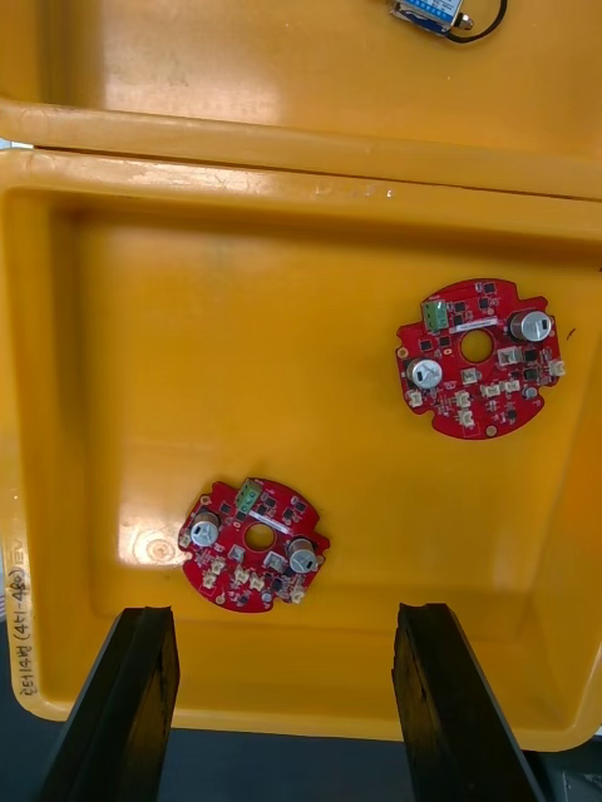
Query: Do you know how wide the red circuit board at pixel (x=228, y=572) is?
Result: Roughly 3.5 inches.
Query: Find the depth of the red circuit board at pixel (x=228, y=572).
Result: Roughly 12.4 inches.
Query: If I drew a straight line from the red circuit board at pixel (x=228, y=572) to the yellow bin at pixel (x=137, y=341), how long would it be?
Result: Roughly 6.1 inches.
